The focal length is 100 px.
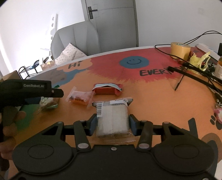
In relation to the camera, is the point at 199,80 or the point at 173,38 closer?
the point at 199,80

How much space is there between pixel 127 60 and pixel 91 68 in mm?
121

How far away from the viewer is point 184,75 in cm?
23.4

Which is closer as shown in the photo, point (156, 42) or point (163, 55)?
point (163, 55)

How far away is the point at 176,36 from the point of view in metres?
0.727

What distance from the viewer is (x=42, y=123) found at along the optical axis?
0.589 feet

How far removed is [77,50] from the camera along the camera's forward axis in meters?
0.846

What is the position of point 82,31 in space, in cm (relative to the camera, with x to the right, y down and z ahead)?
(-29.1, -55.8, 81.0)

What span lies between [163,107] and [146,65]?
6.34 inches

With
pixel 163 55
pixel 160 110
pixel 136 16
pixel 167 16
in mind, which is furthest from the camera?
pixel 136 16

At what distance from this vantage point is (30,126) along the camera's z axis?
0.173 metres

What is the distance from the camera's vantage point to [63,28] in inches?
31.33

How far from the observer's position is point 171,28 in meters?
0.753

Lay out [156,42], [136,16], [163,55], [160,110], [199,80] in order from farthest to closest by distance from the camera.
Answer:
[136,16]
[156,42]
[163,55]
[199,80]
[160,110]

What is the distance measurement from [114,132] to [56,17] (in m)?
1.918

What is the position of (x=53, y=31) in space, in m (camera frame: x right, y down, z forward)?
(-1.005, -0.998, 1.283)

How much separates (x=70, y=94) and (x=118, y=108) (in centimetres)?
12.7

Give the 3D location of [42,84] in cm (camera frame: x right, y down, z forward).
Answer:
(-10.9, -1.0, 13.1)

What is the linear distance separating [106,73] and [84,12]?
164.7 cm

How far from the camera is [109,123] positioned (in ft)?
0.395

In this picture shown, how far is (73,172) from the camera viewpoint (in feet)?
0.114

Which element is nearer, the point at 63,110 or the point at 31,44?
the point at 63,110

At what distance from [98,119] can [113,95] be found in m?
0.096
